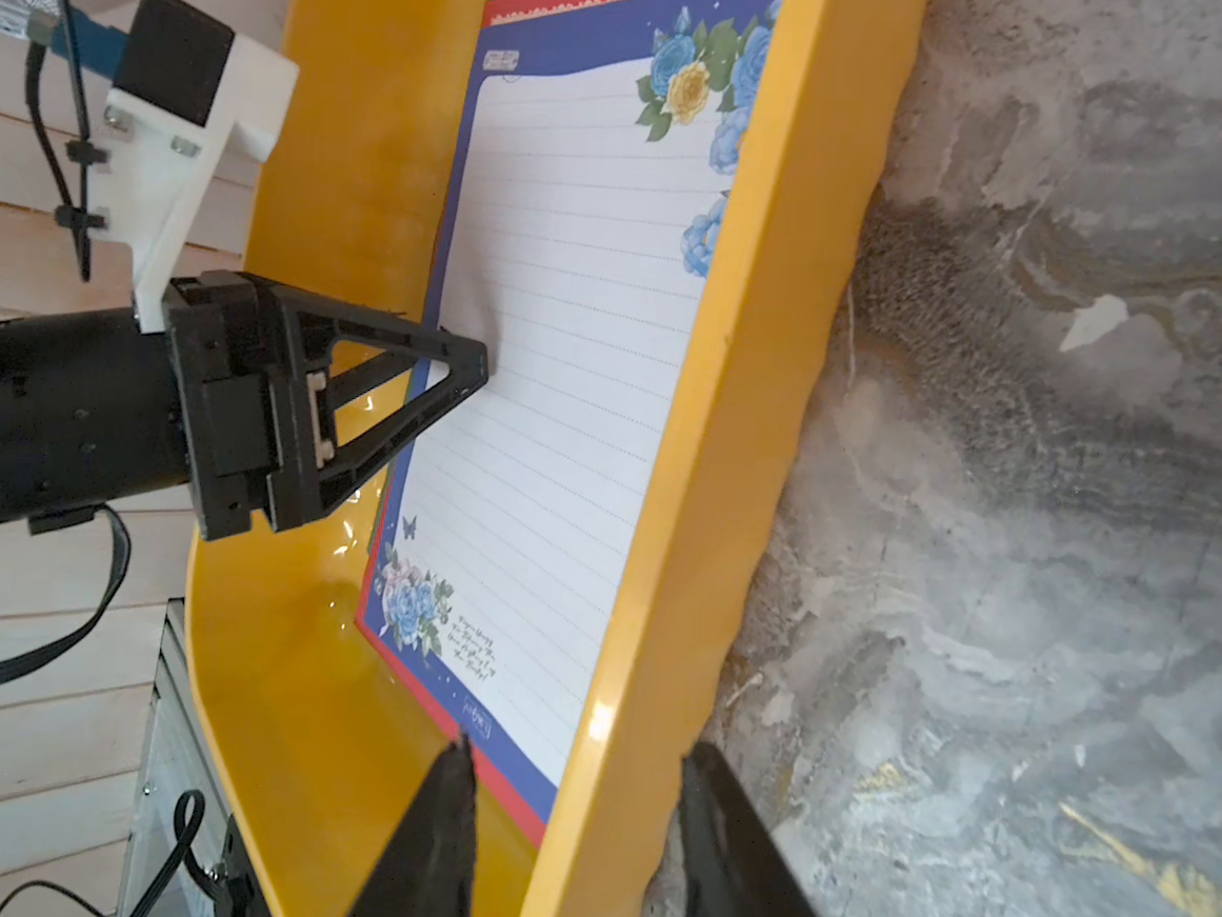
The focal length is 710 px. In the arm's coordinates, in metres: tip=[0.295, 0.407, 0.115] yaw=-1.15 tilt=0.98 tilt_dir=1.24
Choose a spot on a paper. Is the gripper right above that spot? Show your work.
Paper: at (625, 45)
Going straight down, the gripper lands at: (901, 673)
Error right in the picture: about -0.078 m
Error up in the picture: about 0.174 m
Picture right, in the arm's axes = (cos(yaw), sin(yaw)) = (cos(-1.15), sin(-1.15)) = (0.408, -0.913)
Picture up, in the arm's axes = (-sin(yaw), cos(yaw)) = (0.913, 0.408)
Move = error right * picture right + error up * picture up = -0.078 * (0.408, -0.913) + 0.174 * (0.913, 0.408) = (0.127, 0.142) m
New position = tip + move = (0.295, 0.407) + (0.127, 0.142) = (0.422, 0.549) m
Length of the move = sqrt(0.127^2 + 0.142^2) = 0.191 m
Lined up (within 0.02 m)? 0.191 >= 0.02, so no
